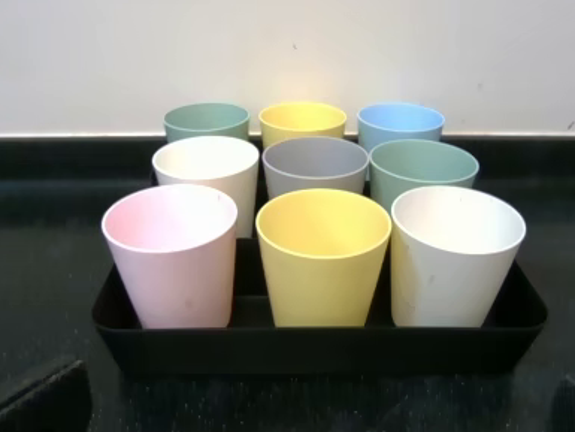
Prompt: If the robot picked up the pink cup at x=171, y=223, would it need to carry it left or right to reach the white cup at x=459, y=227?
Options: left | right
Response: right

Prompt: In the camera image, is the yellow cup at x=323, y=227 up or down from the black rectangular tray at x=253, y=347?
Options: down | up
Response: up

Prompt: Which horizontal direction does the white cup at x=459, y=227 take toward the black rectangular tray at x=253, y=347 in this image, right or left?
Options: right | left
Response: left

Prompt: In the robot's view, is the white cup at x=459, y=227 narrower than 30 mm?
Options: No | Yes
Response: No

